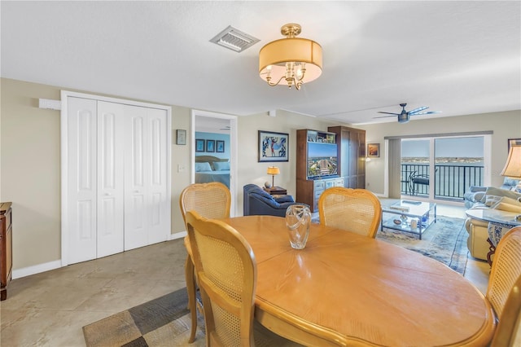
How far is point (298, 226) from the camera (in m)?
1.44
